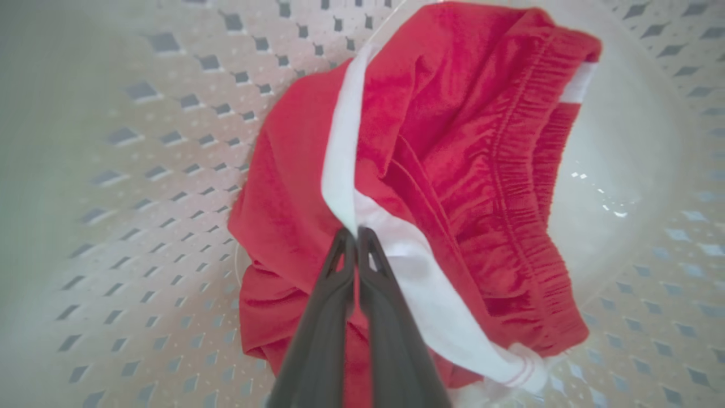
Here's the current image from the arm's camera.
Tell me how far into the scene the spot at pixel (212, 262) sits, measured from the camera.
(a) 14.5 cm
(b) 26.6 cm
a

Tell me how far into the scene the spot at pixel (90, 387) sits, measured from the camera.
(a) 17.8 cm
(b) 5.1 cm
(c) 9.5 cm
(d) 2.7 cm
c

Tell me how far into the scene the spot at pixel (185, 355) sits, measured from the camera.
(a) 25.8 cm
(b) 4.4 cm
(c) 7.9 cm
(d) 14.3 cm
d

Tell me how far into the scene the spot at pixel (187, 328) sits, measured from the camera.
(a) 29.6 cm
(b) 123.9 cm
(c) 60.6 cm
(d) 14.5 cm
d

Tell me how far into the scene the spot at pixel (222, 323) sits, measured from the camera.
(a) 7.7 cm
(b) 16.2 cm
b

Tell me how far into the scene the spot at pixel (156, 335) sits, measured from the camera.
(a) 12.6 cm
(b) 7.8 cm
a

